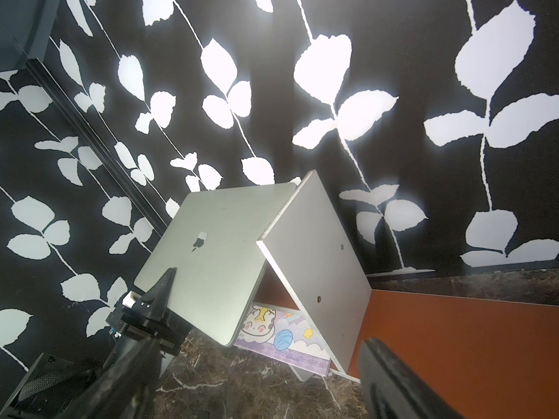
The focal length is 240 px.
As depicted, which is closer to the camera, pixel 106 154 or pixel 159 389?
pixel 159 389

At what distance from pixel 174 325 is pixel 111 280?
542 millimetres

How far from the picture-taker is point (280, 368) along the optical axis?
53.7cm

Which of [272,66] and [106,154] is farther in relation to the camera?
[106,154]

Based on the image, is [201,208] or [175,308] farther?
[201,208]

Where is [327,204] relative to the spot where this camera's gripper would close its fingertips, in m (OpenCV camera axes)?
(0.078, -0.060, 0.266)

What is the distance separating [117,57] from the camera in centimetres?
55.0

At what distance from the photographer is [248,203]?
0.36 meters

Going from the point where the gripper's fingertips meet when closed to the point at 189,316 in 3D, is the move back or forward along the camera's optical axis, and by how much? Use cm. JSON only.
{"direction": "forward", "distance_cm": 18.9}

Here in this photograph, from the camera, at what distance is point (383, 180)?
1.641ft

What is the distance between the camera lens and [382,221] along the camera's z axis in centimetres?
55.4

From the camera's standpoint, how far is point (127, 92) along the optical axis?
1.954 ft

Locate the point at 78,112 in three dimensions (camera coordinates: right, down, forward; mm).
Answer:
(-649, -292, 699)

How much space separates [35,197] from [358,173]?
84.4 cm

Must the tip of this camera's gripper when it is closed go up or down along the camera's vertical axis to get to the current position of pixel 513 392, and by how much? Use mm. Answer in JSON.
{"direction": "down", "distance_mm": 122}

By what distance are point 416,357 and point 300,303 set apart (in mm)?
174

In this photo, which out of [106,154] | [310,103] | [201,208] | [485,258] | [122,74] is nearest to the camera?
[201,208]

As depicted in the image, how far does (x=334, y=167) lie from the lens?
0.52 m

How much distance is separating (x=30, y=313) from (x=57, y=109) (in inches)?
22.27

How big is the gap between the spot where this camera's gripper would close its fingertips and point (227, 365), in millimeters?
633

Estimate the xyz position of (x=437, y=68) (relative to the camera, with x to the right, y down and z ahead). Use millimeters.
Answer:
(234, -196, 382)

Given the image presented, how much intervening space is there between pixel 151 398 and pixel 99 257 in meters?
0.79

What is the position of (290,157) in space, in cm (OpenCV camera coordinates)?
(2.1, -10.8, 53.7)

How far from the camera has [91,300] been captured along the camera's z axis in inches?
25.12

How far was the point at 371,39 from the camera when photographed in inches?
15.24

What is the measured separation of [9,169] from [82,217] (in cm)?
19.7

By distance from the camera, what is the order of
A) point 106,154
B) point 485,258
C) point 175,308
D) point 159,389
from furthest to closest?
1. point 106,154
2. point 159,389
3. point 485,258
4. point 175,308
